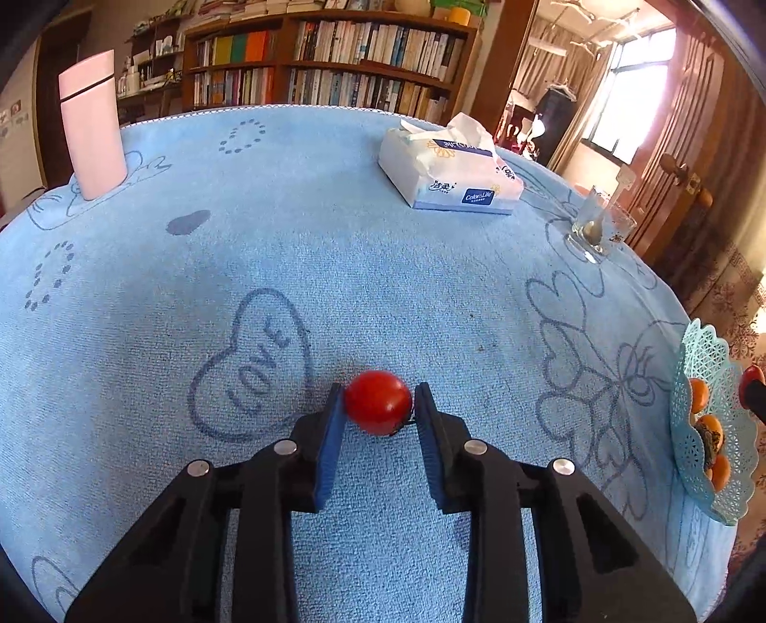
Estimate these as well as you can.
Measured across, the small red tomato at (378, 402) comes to 2.8 cm.
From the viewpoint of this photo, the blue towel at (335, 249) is 18.2 cm away.
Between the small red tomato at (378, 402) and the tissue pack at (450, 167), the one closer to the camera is the small red tomato.
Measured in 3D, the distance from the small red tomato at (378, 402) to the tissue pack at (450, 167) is 20.0 cm.
